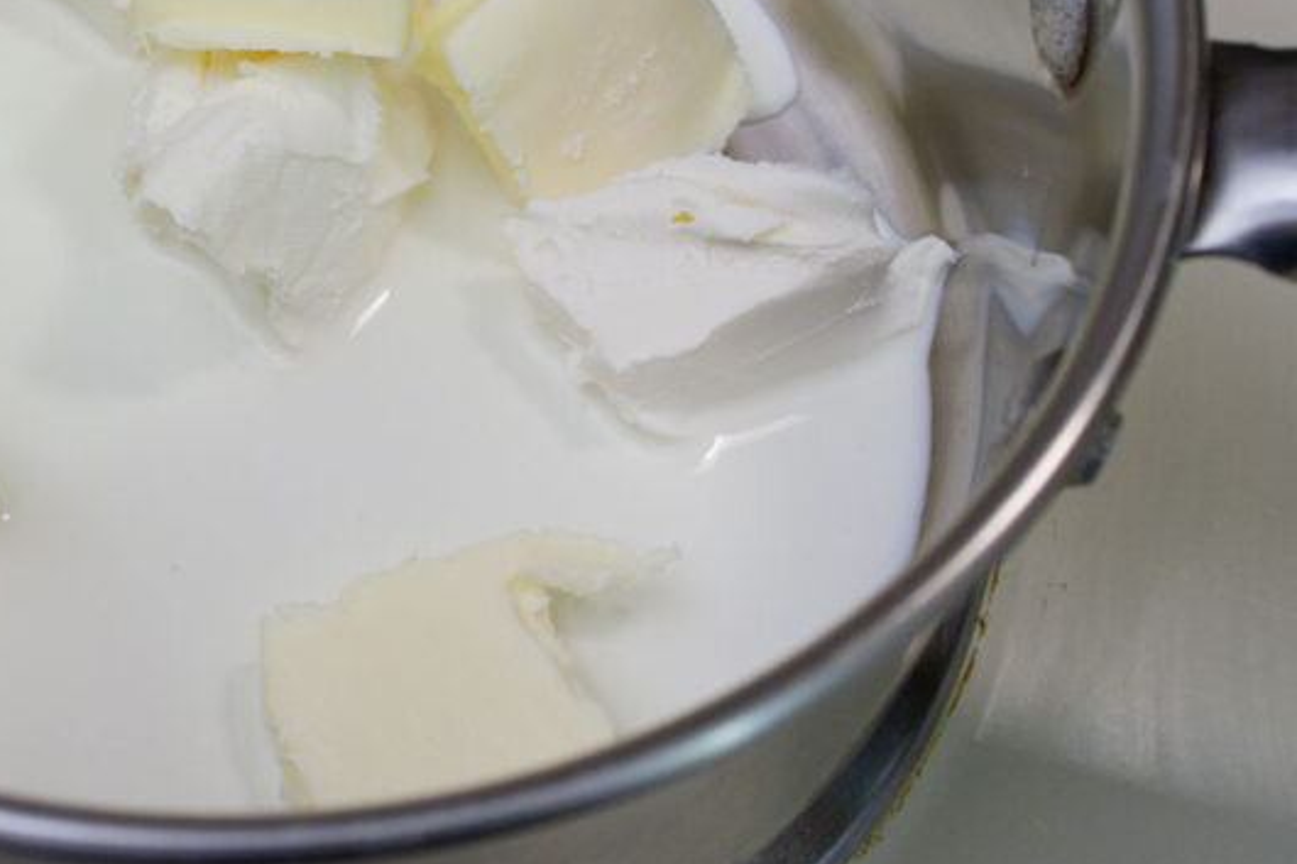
Distance from camera to the spot at x=928, y=206: does it exceed 20 cm?
[1] Yes
[2] No
[1]
Can you tell how far the metal rivet on pan at x=1063, y=11 is from the camera?
[1] 48.9 cm
[2] 16.1 cm
[3] 85.3 cm
[4] 28.0 cm
[4]
depth from camera for the butter at x=439, y=674
[1] 26.0 cm
[2] 47.2 cm
[1]
